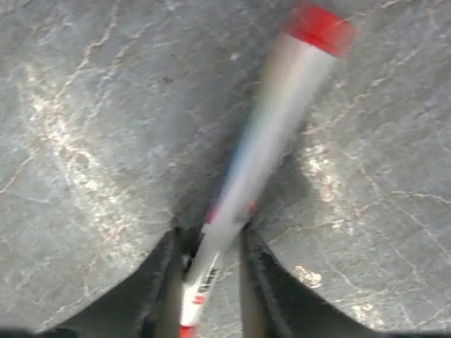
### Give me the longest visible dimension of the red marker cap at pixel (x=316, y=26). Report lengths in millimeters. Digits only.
16

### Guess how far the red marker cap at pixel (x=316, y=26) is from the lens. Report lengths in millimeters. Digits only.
122

